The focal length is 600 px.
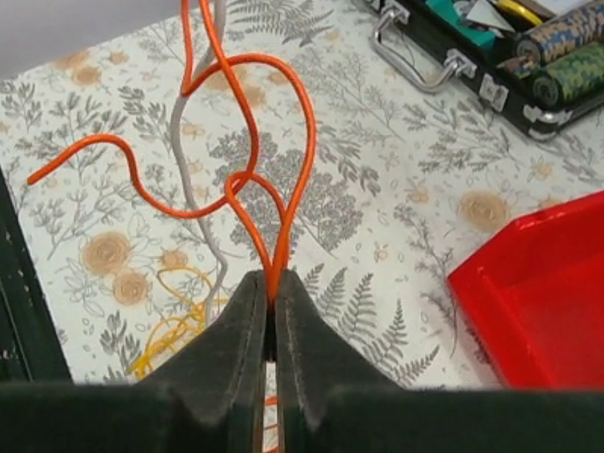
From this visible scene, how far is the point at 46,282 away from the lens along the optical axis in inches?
17.87

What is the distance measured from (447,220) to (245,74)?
247 mm

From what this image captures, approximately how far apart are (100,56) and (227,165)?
0.211 m

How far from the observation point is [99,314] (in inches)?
17.24

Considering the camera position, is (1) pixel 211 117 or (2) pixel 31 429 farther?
(1) pixel 211 117

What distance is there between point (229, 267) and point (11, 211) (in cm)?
20.2

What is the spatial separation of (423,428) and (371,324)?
1.322 ft

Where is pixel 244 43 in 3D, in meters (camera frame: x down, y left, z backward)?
(-0.191, 0.060, -0.612)

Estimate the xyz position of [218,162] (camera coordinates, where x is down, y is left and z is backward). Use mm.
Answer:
(-56, 73, -519)

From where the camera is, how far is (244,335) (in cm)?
9.9

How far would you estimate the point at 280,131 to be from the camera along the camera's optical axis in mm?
538

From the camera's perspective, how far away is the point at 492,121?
53.9 centimetres

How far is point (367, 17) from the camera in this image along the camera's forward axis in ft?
2.069

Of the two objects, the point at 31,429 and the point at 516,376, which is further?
the point at 516,376

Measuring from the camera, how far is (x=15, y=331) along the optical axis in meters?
0.437

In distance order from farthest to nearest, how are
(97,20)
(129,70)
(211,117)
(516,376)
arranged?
(97,20) > (129,70) > (211,117) > (516,376)

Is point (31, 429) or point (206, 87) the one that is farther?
point (206, 87)

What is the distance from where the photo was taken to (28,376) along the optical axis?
0.416 meters

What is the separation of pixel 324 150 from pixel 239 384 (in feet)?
1.492

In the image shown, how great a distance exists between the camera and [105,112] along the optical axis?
559mm

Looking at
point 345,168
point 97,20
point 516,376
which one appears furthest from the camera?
point 97,20

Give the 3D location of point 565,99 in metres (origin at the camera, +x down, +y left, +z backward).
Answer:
(-0.108, -0.222, -0.506)

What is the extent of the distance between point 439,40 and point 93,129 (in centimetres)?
33.7
